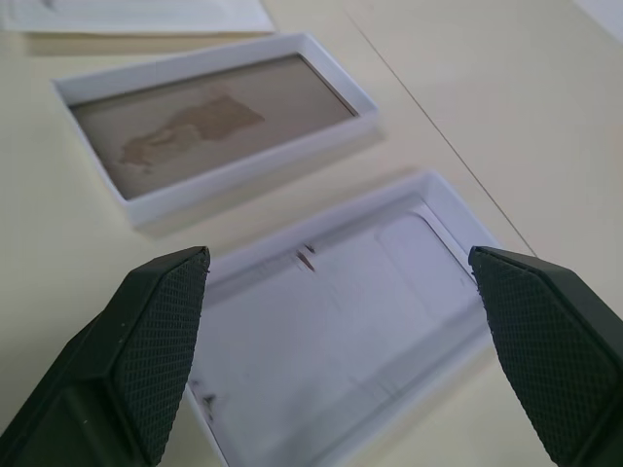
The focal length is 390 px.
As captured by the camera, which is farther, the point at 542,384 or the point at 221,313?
the point at 221,313

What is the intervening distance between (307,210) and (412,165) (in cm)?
8.9

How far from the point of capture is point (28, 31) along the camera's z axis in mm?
246

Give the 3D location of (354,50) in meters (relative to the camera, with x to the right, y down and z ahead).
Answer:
(0.041, -0.155, 0.322)

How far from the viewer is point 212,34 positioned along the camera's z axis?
0.287m

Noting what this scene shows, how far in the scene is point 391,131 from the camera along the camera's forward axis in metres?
0.277

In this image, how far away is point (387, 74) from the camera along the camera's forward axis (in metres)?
0.314

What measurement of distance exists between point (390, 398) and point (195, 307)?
124 millimetres

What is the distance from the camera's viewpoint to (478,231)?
23.4cm

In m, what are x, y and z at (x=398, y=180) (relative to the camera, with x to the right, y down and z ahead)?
(0.061, -0.035, 0.252)

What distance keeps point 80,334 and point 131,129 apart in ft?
0.624

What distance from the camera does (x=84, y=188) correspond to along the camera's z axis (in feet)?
0.650

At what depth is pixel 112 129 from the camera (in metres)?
0.221

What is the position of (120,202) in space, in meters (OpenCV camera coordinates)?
(-0.089, -0.015, 0.183)

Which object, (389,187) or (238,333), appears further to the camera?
(389,187)

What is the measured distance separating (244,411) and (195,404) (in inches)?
0.81

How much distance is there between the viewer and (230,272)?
0.629 feet

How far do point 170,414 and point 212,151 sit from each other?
18.0cm

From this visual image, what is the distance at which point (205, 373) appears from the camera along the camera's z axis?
0.164 m

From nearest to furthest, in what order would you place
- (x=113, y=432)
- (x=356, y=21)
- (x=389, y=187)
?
1. (x=113, y=432)
2. (x=389, y=187)
3. (x=356, y=21)

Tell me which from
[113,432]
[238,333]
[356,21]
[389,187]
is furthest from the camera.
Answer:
[356,21]

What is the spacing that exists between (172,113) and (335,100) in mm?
116
